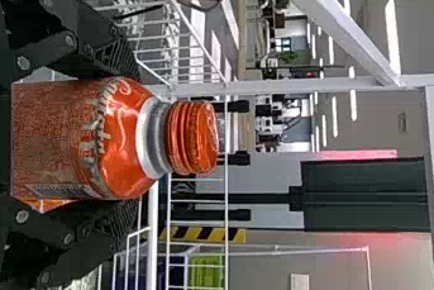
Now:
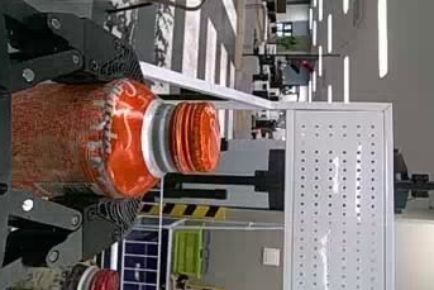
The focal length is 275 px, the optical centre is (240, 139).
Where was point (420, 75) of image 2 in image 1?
out of view
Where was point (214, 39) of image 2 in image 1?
[218, 52]
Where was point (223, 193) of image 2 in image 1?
[246, 213]
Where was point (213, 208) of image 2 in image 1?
[231, 230]
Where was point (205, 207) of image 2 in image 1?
[222, 229]
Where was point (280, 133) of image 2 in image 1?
[284, 147]
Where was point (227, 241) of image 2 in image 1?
[248, 267]
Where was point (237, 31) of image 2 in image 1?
[239, 45]
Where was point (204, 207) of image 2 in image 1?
[221, 229]
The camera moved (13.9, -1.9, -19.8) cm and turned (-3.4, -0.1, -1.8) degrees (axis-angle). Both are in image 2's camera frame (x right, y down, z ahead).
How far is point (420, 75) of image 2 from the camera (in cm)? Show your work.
In image 1: out of view, so can't triangulate
Estimated depth ≈ 306.2 cm
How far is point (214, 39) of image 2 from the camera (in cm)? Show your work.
In image 1: (218, 52)
Lens distortion: small
Without the rotation = (218, 52) rotated by (3.4, 0.1, 1.8) degrees = (221, 33)
Disparity in x = 221 - 214 = 7 px, too small to triangulate
Estimated depth ≈ 480.0 cm
